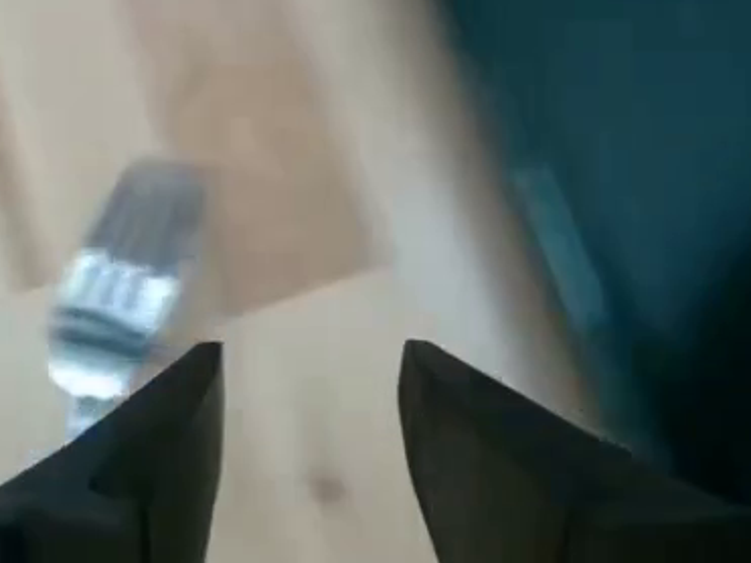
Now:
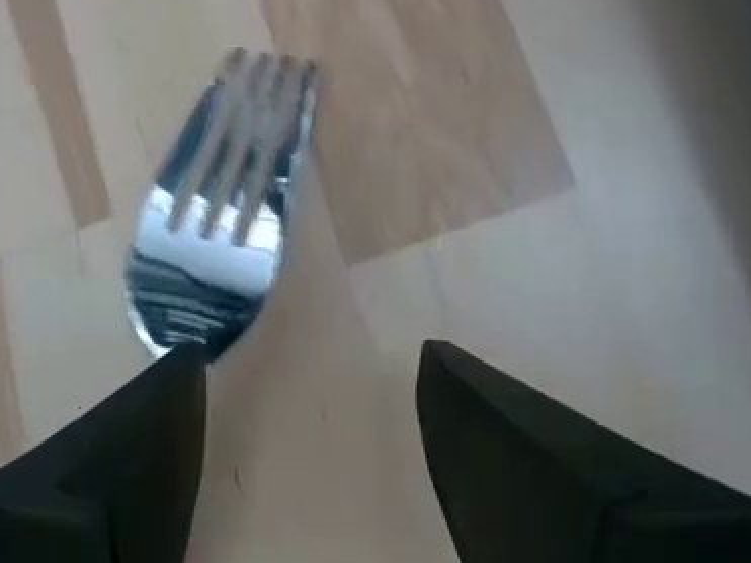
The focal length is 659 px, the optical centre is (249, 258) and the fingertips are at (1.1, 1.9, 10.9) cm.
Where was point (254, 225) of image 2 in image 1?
[141, 294]
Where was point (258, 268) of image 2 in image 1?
[148, 324]
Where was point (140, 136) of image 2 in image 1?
[61, 221]
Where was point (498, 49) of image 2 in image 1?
[330, 156]
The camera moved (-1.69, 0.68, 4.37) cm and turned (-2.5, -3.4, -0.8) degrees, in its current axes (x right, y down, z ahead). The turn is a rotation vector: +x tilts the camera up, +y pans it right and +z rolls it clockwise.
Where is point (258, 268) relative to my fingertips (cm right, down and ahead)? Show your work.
Match in image 1: (148, 324)
Lens distortion: small
Corrected for the turn = (148, 324) rotated by (2.5, 3.4, 0.8) degrees = (187, 294)
Disparity in x = 187 - 258 = -71 px
Pixels from centre = 187 - 249 = -62 px
Depth = (focal length × move right - pixels from centre × move ahead) / disparity = (659 × (-1.69) - (-62) × 4.37) / (-71) = (-1113.71 - (-270.94)) / (-71) = -842.77 / (-71) = 11.9 cm
Right of the camera = (x - centre x) × depth / focal length = (258 - 249) × 11.9 / 659 = 0.2 cm
Down from the camera = (y - centre y) × depth / focal length = (268 - 258) × 11.9 / 659 = 0.2 cm
From the fingertips = (right, down, depth) - fingertips = (0.2, 0.2, 11.9) - (1.1, 1.9, 10.9) = (-0.9, -1.7, 1.0) cm
Between the fingers? maybe
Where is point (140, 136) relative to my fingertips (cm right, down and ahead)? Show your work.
Match in image 1: (61, 221)
Lens distortion: small
Corrected for the turn = (61, 221) rotated by (2.5, 3.4, 0.8) degrees = (103, 191)
Disparity in y = 191 - 136 = 55 px
Pixels from centre = 191 - 258 = -67 px
Depth = (focal length × move down - pixels from centre × move ahead) / disparity = (659 × 0.68 - (-67) × 4.37) / 55 = (448.12 - (-292.79)) / 55 = 740.91 / 55 = 13.5 cm
Right of the camera = (x - centre x) × depth / focal length = (140 - 249) × 13.5 / 659 = -2.2 cm
Down from the camera = (y - centre y) × depth / focal length = (136 - 258) × 13.5 / 659 = -2.5 cm
From the fingertips = (right, down, depth) - fingertips = (-2.2, -2.5, 13.5) - (1.1, 1.9, 10.9) = (-3.3, -4.4, 2.6) cm
Between the fingers? no
